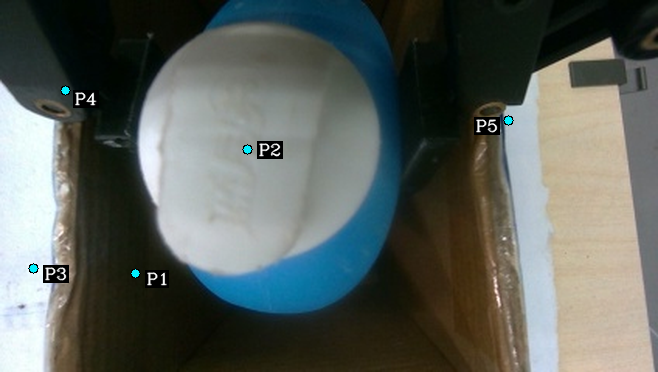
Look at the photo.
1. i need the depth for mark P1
3.7 inches.
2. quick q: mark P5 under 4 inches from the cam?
No.
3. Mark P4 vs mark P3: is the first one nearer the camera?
Yes.
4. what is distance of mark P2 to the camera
2.4 inches.
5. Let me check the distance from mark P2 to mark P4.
1.4 inches.
